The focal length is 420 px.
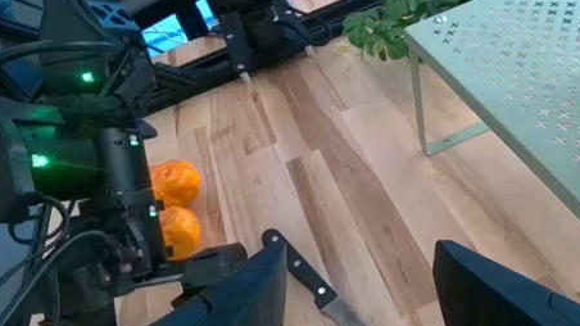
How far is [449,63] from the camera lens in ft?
0.978

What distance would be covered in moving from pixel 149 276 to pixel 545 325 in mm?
320

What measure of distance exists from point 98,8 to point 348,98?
31.3cm

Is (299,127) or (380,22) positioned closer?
(380,22)

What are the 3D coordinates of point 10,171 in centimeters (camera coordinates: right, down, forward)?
(-16.4, 0.6, 26.0)

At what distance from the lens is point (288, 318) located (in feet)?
1.197

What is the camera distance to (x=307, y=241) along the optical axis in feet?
1.362

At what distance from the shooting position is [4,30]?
555 mm

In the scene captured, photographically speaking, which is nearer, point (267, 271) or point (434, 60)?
point (267, 271)

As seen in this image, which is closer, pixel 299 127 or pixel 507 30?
pixel 507 30

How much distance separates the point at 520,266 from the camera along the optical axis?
32.8 centimetres

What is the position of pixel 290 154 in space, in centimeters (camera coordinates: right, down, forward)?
(0.2, -1.0, 51.2)

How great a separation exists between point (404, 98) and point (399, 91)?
0.015 meters

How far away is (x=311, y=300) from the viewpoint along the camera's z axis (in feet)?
1.212

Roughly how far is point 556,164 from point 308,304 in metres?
0.237

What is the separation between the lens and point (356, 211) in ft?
1.386

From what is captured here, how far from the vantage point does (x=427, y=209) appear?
1.299ft
